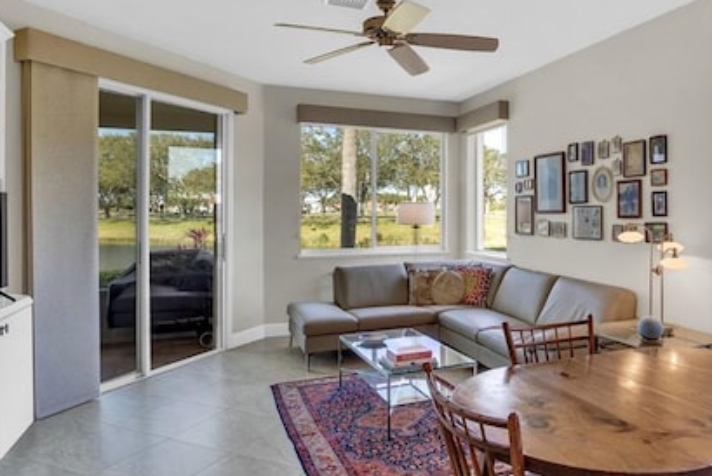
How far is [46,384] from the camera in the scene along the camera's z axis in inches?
147

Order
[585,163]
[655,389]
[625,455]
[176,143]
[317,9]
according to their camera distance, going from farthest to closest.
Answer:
[176,143], [585,163], [317,9], [655,389], [625,455]

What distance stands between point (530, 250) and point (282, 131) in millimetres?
2813

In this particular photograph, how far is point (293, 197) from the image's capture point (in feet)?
18.7

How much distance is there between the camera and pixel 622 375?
1920mm

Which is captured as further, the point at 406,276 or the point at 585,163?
the point at 406,276

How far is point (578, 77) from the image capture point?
4117mm

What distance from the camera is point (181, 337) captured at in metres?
5.00

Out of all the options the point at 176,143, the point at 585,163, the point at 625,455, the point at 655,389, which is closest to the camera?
the point at 625,455

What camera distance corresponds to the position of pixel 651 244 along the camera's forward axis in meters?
3.44

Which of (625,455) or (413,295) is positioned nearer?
(625,455)

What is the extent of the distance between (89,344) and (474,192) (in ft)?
13.2

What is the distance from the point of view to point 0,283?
3214 mm

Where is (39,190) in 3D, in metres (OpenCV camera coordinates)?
(-2.02, -0.32, 3.70)

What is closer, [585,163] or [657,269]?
[657,269]

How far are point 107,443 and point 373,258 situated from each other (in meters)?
3.28

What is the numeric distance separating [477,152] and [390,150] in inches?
39.9

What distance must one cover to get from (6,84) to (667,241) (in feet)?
14.1

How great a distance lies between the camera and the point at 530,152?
4.82 m

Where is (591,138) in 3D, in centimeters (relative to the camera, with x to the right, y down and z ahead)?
(189, -80, 400)

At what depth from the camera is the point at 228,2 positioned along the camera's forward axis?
342cm

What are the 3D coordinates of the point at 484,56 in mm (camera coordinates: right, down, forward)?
(1099, -1538, 4314)

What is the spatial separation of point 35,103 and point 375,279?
306 cm
